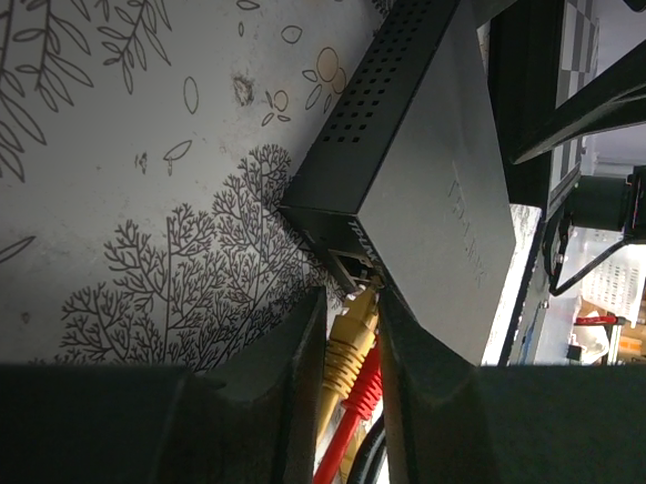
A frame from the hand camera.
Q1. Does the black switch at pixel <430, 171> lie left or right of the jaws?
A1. right

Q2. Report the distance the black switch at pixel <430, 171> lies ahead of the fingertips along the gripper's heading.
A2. 3.3 centimeters

